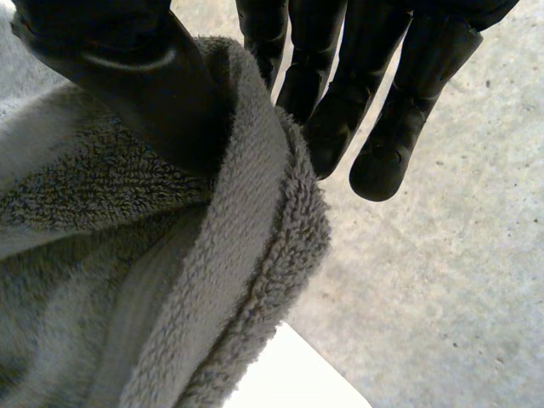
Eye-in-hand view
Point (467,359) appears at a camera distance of 61.5 cm.
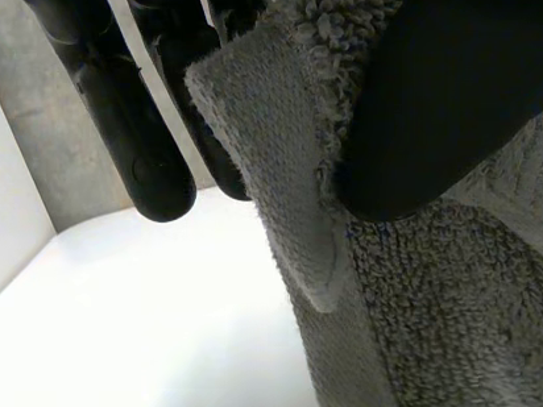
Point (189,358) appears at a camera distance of 29.4 cm.
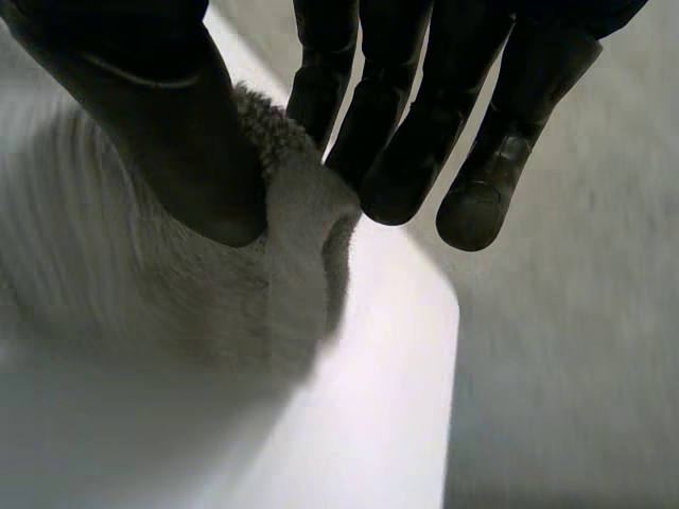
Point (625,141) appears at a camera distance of 49.1 cm.
